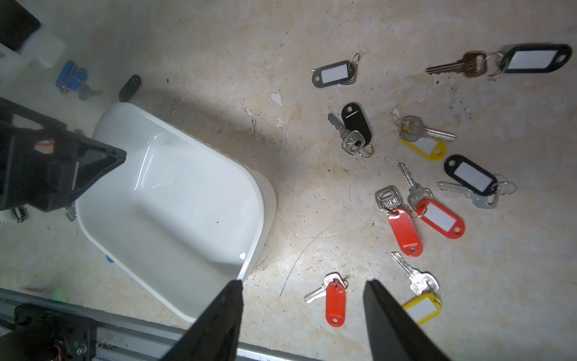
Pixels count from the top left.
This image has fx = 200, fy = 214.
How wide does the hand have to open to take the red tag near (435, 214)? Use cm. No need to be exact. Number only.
2
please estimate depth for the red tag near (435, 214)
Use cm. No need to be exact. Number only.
21
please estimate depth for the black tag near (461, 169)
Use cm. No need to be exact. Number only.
20
